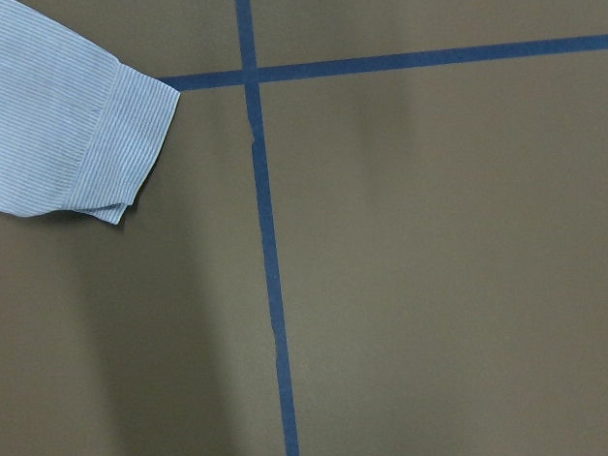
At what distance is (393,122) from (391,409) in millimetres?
211

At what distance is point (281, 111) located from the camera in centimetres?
30.7

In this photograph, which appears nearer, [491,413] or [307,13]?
[307,13]

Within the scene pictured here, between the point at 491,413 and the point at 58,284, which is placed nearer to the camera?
the point at 58,284

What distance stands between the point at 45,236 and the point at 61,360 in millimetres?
90

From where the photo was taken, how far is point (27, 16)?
29.2cm

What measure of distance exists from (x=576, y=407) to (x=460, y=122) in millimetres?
237

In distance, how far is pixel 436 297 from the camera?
0.328 m

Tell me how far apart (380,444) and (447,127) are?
0.240 meters

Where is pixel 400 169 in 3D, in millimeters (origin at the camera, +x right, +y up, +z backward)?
(68, 41, -316)

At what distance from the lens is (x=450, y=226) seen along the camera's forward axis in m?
0.323

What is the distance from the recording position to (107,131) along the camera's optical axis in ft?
0.987

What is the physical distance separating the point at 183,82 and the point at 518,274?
27.5 cm

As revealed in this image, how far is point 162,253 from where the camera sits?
31.5cm

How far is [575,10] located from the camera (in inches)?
12.11

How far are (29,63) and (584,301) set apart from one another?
42.7cm

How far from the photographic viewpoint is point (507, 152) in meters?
0.318

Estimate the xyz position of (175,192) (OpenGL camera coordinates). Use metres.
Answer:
(-0.089, 0.025, -0.311)

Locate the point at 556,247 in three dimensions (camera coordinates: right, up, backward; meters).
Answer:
(0.185, -0.014, -0.328)

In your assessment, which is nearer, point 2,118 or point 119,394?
point 2,118

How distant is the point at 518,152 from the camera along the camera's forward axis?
318 millimetres
